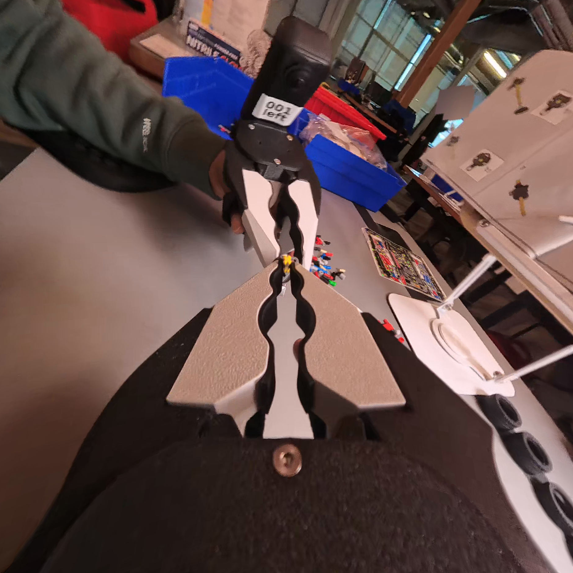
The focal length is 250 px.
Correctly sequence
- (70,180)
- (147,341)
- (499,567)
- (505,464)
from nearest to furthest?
(499,567) < (147,341) < (70,180) < (505,464)

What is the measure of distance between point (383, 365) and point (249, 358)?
0.132ft

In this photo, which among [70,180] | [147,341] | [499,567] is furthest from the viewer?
[70,180]

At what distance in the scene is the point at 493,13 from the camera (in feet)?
12.509

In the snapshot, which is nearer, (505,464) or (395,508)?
(395,508)

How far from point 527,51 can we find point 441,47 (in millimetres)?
1332

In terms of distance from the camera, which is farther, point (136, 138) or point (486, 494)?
point (136, 138)

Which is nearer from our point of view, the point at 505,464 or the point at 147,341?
the point at 147,341

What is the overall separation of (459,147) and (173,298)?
1.558 feet

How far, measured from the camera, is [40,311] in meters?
0.175

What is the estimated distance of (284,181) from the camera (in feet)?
0.802

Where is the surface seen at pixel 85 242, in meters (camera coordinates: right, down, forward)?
(-0.181, -0.040, 0.225)

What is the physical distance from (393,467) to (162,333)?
19.8cm

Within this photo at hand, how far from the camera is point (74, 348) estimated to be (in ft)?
0.558

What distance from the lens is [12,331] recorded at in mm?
160

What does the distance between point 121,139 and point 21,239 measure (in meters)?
0.151

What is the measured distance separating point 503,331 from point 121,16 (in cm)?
253.5

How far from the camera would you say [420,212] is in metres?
3.716

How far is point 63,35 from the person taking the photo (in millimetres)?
236

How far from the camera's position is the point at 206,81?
20.61 inches

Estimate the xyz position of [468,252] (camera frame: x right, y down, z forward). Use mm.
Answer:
(1215, -230, 1634)

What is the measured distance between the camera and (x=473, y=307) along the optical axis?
211.2 cm

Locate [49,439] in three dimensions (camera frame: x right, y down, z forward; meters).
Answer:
(-0.130, 0.084, 0.138)
